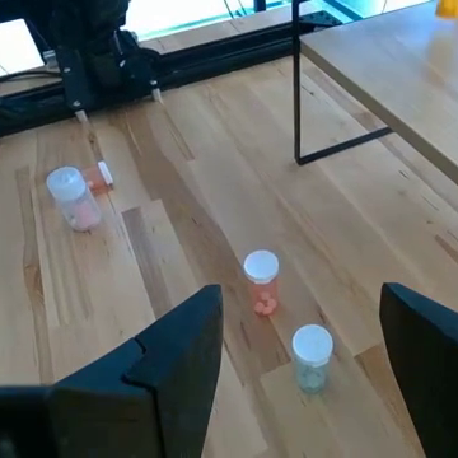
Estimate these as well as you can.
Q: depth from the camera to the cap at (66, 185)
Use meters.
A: 0.393 m.
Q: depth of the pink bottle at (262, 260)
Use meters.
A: 0.316 m.
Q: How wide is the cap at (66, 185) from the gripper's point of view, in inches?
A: 1.3 in.
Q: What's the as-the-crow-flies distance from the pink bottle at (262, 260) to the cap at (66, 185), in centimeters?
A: 21.5 cm.
